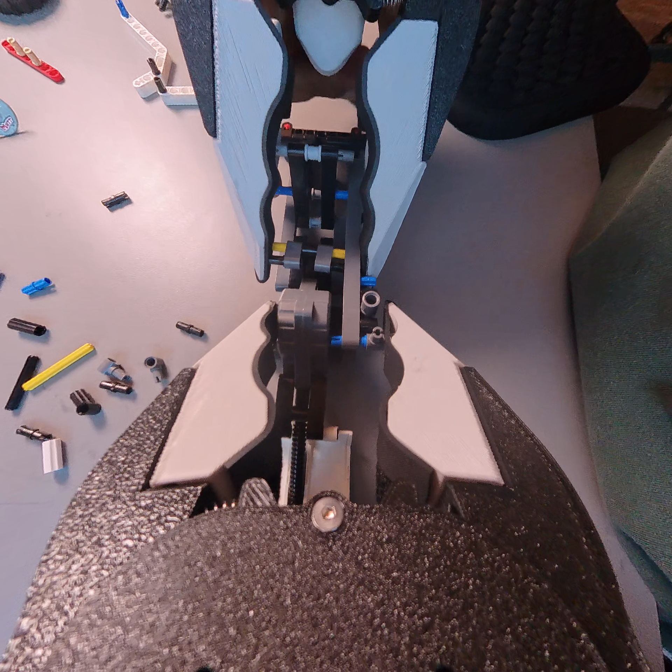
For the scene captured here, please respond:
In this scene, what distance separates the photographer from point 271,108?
0.107 m

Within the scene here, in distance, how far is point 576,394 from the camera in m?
0.176

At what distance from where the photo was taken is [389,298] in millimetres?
186

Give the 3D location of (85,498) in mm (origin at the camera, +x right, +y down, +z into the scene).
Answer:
(-52, 33, 58)

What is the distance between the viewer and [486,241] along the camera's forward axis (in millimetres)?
199

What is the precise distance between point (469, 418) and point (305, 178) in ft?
0.452

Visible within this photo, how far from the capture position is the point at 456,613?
0.135ft

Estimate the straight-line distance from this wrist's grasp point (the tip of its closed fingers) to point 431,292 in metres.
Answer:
0.075

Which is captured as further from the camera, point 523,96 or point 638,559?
point 523,96

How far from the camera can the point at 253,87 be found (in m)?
0.103

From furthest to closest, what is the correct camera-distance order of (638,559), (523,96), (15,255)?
1. (523,96)
2. (15,255)
3. (638,559)

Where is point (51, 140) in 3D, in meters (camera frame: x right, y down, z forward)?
(-0.204, -0.140, 0.202)

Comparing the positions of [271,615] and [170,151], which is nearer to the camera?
[271,615]

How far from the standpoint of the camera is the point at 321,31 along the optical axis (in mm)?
111

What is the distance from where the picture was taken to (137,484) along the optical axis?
0.198 feet

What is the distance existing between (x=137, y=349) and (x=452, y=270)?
8.20 inches

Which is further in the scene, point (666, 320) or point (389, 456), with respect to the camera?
point (666, 320)

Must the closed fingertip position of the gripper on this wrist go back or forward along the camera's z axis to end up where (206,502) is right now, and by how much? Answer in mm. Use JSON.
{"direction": "back", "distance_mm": 94}

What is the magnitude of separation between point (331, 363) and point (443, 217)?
13.3cm

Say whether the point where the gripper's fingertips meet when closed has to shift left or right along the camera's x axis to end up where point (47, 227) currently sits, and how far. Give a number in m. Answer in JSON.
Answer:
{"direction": "left", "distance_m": 0.191}

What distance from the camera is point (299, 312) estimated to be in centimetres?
12.2

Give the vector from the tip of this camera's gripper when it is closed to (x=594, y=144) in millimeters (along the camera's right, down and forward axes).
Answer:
(205, -138, 71)

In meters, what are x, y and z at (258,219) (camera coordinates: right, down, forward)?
(-0.035, -0.052, 0.127)

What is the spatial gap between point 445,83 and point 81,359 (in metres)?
0.229

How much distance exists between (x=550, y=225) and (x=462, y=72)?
0.151 metres

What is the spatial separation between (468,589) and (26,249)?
27.7cm

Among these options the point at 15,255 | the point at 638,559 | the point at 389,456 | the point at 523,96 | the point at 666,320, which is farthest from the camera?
the point at 523,96
